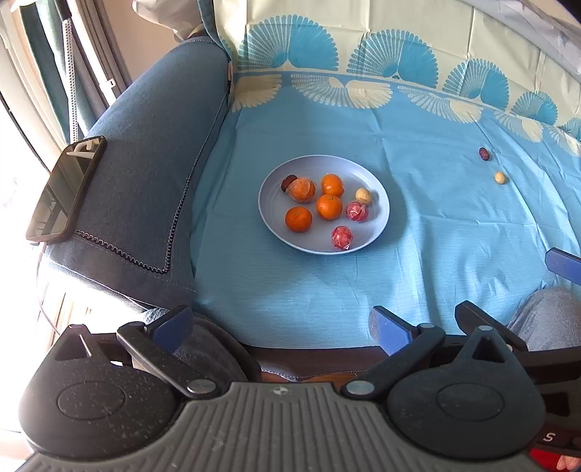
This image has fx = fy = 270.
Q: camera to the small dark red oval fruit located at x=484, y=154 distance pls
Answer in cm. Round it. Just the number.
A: 47
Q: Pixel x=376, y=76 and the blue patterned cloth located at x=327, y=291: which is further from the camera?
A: pixel x=376, y=76
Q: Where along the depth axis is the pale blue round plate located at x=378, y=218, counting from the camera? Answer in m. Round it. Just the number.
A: 0.38
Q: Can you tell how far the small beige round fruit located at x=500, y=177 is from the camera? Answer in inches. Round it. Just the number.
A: 17
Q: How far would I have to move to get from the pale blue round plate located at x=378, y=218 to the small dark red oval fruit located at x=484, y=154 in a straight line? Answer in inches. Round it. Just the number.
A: 15
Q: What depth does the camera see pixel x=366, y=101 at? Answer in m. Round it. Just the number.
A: 0.59
